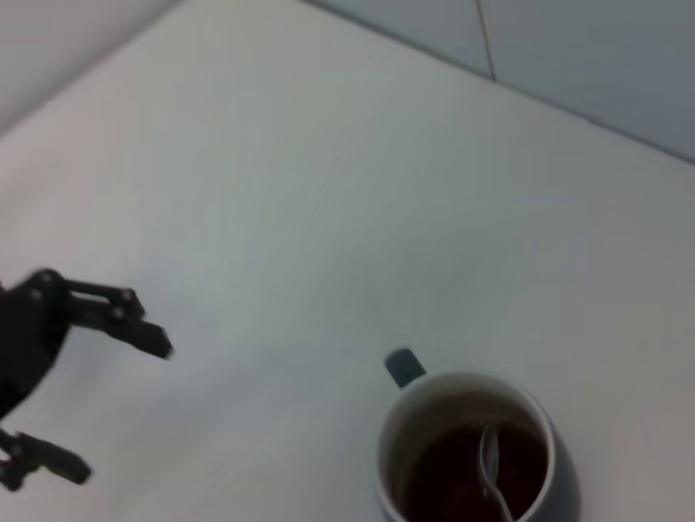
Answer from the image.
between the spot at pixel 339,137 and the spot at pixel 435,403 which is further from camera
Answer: The spot at pixel 339,137.
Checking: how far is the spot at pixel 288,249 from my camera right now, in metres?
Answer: Around 0.534 metres.
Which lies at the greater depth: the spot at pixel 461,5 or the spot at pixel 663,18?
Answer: The spot at pixel 461,5.
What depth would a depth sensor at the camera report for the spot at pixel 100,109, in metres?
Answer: Around 0.731 metres.
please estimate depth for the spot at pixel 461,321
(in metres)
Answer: Around 0.451 metres.
